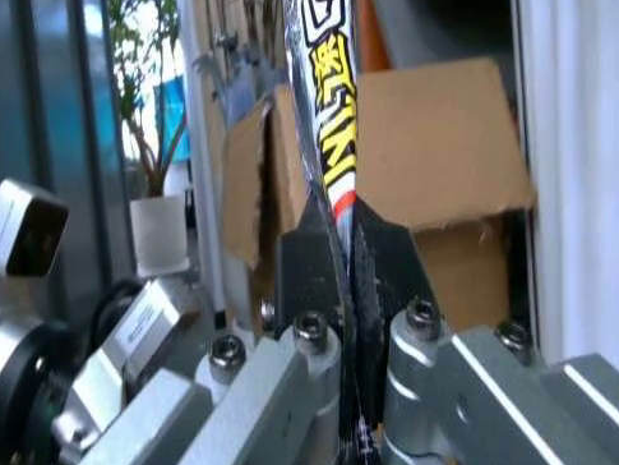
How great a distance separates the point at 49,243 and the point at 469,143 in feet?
1.664

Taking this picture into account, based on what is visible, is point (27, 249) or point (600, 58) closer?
point (27, 249)

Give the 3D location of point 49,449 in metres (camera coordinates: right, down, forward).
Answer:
(-0.154, 0.096, 0.237)

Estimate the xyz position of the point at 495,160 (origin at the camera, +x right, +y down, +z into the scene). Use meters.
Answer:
(0.255, -0.074, 0.570)

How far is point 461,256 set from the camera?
62.2 centimetres

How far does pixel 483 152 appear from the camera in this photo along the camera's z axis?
57.0 centimetres

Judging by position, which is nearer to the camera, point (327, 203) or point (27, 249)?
point (327, 203)

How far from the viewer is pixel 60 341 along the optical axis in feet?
0.839

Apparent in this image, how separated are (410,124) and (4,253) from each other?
47.3cm

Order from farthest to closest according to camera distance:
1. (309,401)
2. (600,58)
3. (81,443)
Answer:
(600,58), (81,443), (309,401)

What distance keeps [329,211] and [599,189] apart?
45.7 centimetres

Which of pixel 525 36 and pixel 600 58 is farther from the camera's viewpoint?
pixel 525 36

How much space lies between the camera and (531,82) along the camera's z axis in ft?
1.804

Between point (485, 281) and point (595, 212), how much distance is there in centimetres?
19.2

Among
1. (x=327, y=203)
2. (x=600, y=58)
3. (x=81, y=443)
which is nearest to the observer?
(x=327, y=203)

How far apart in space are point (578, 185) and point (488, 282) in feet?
0.635

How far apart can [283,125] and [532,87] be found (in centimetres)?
33.1

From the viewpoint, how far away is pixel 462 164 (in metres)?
0.561

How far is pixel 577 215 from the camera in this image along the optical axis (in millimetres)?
474

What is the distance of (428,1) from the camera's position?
2.902ft

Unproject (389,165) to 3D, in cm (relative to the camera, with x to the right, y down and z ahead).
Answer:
(10.6, -6.6, 54.4)

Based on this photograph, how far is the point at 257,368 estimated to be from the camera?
0.077m

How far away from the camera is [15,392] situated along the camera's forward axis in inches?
9.17
